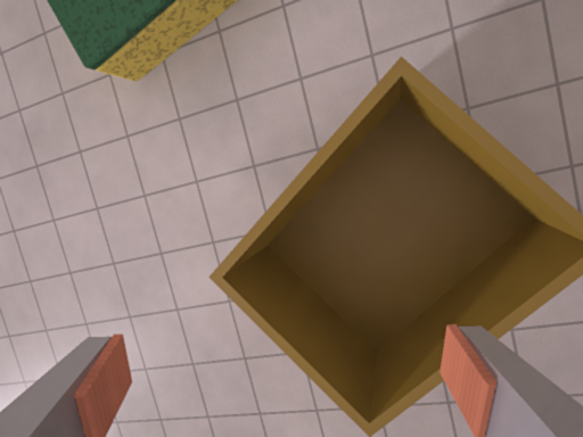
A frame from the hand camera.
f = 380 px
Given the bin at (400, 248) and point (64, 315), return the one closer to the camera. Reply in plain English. The bin at (400, 248), I think.
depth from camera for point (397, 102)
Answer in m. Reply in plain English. 0.193 m or so.
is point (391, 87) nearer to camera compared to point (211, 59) yes
